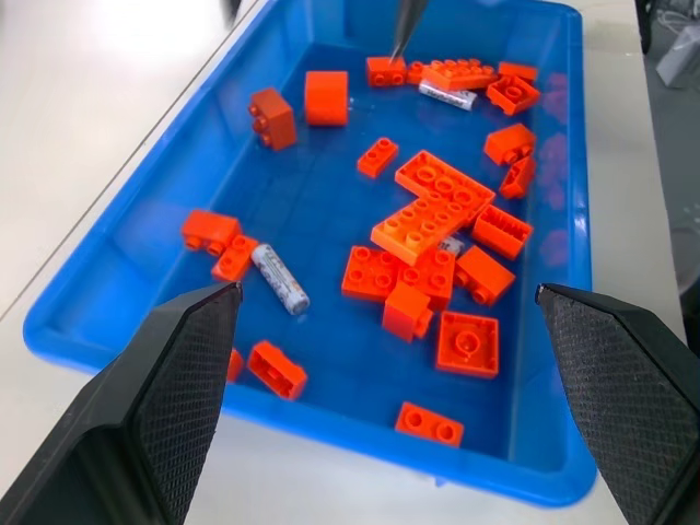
Now determine: the surface at 146,496 or the batteries at 279,277, which is farther from the camera?
=> the batteries at 279,277
Now determine: the surface at 153,318 or the surface at 101,205, which is farther from the camera?
=> the surface at 101,205
Now determine: the surface at 254,401 or the surface at 152,481, which is farther from the camera?
=> the surface at 254,401
